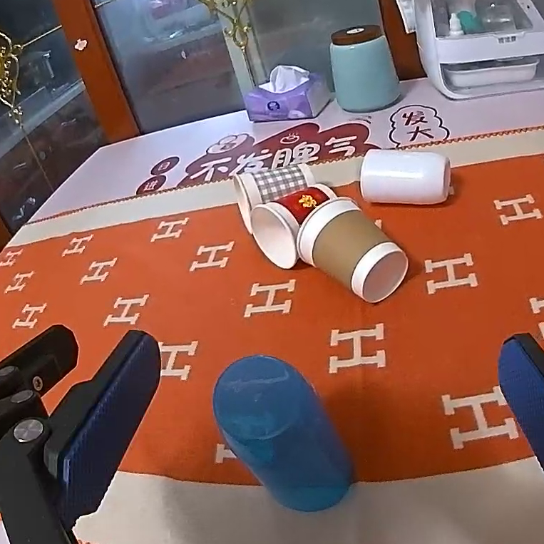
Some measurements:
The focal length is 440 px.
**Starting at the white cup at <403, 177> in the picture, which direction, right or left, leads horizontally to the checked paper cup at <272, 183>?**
left

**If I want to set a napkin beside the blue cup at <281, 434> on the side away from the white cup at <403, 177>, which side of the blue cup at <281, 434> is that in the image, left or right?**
left

